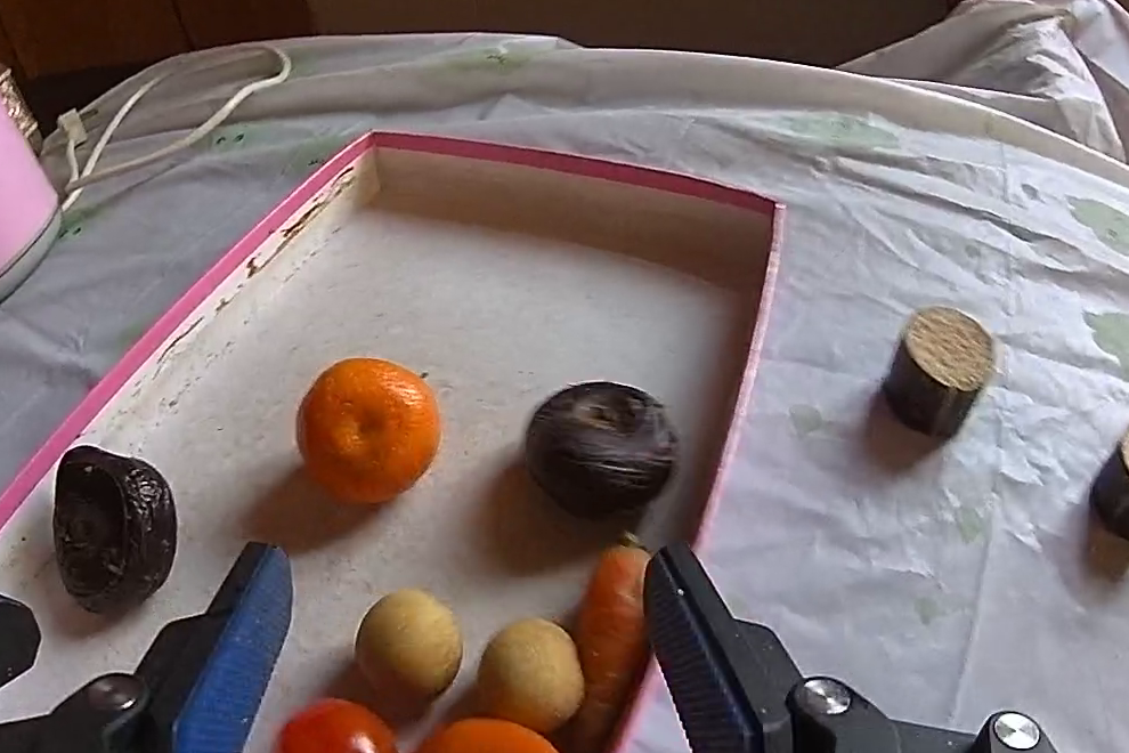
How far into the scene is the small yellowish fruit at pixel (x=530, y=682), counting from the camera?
5.5 inches.

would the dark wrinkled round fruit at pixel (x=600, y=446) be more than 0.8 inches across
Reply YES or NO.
YES.

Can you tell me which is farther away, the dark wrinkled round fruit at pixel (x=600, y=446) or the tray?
The tray.

